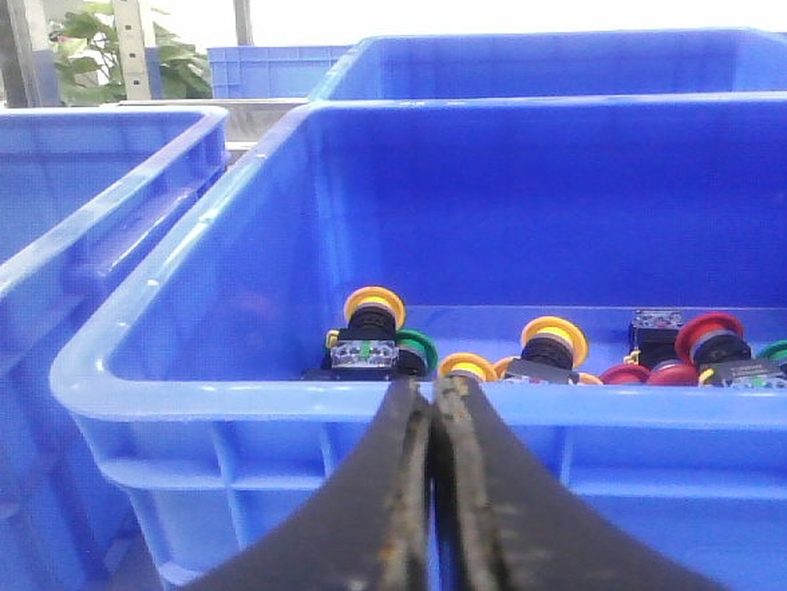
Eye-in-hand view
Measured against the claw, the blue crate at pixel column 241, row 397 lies left.
